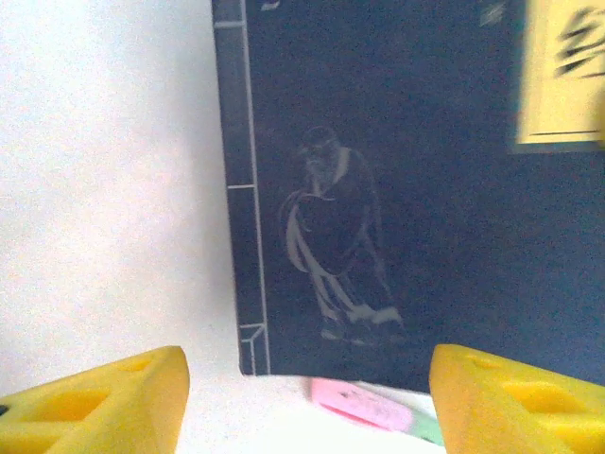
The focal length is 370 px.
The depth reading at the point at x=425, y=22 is 97 mm.
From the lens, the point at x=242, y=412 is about 168 mm away.
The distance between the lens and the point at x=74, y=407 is 72 mm.
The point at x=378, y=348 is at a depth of 122 mm.
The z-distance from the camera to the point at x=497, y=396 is 65 mm.
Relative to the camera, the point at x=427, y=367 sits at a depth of 119 mm.
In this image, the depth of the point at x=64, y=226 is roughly 150 mm.
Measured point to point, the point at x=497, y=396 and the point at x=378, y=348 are 59 mm apart.
